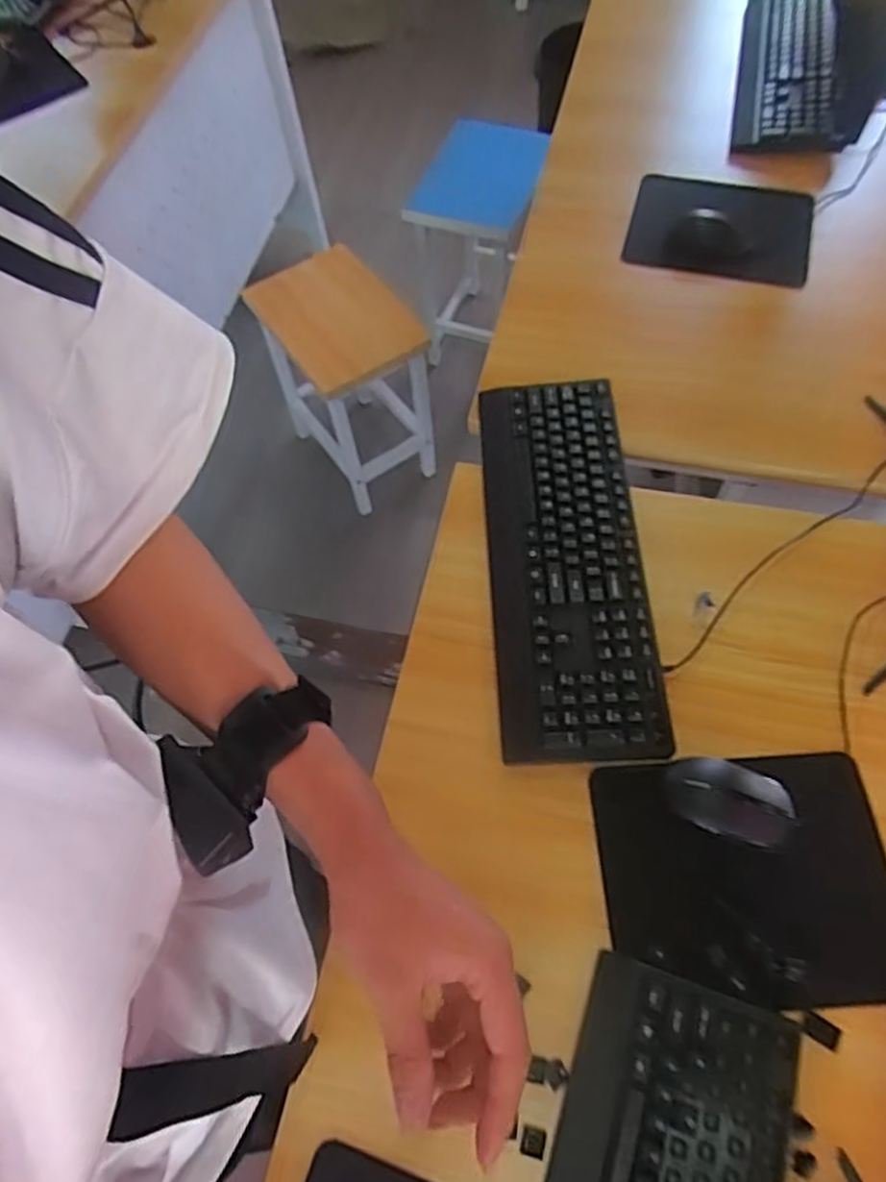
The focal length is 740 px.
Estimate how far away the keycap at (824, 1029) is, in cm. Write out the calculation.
Endpoints: (802, 1018), (839, 1043)
Physical size ≈ 3.5 cm
Size in pixels = √((839 − 802)² + (1043 − 1018)²) = 45 px
Depth = focal length × physical size ÷ size in pixels = 740 × 3.5 ÷ 45 = 57.6 cm
